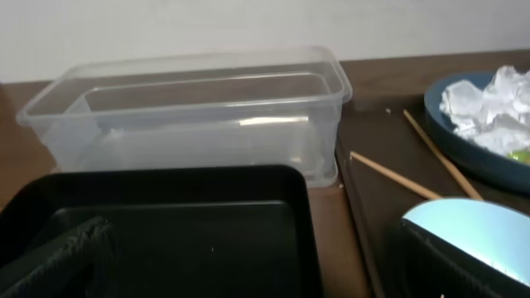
By how much should the gripper move forward to bring its tips level with the black tray @ 213,227?

~14.8 centimeters

How much further along its pointing direction must the tool tip go to reach the level of the dark blue plate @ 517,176?

~15.8 centimeters

How far across, left or right, is the dark blue plate from the jaws?

24.1 centimeters right

how far left or right do the fingers have to go to be in line with the black tray @ 213,227

3.2 centimeters left

